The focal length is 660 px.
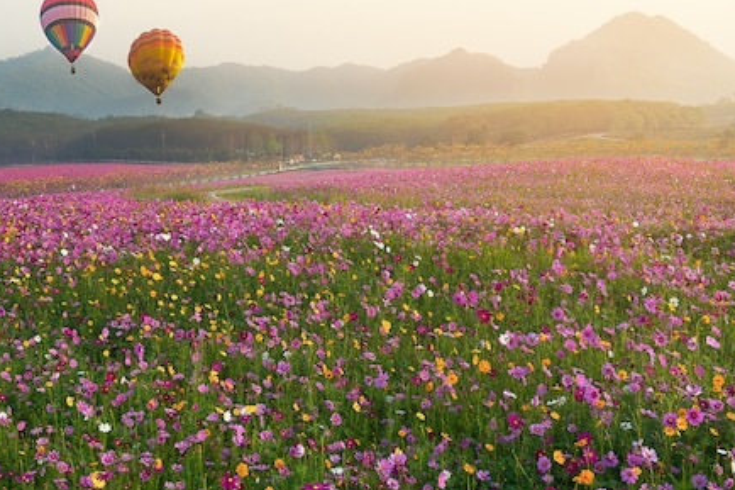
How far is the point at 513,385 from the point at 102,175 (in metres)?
43.6

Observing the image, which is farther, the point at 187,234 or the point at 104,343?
the point at 187,234

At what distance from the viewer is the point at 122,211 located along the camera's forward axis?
14.6 meters

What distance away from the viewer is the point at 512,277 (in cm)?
909

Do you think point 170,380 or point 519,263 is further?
point 519,263

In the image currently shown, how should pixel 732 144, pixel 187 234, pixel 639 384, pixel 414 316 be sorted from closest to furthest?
pixel 639 384 < pixel 414 316 < pixel 187 234 < pixel 732 144

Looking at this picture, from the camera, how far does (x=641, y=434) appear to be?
484cm

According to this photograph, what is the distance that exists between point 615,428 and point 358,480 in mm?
1959

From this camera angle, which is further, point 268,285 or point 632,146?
point 632,146

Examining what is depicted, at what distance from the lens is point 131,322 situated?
315 inches

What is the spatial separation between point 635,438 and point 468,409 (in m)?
1.33

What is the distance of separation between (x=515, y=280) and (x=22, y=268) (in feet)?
24.1

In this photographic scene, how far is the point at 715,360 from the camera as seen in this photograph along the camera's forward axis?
669 cm

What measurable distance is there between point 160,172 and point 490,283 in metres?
47.7

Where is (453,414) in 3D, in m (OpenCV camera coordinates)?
(0.73, 1.46, 5.72)

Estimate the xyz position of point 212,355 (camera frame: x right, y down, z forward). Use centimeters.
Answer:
(-170, 121, 705)

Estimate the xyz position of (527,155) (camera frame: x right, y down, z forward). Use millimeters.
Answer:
(13282, -7469, 57192)

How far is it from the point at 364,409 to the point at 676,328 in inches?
148

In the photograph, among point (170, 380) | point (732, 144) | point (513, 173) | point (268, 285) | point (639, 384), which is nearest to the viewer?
point (639, 384)

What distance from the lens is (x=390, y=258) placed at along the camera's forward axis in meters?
10.5

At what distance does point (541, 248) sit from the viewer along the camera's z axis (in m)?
10.7

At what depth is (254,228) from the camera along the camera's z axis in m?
11.7

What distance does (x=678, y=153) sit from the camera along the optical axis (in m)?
51.6
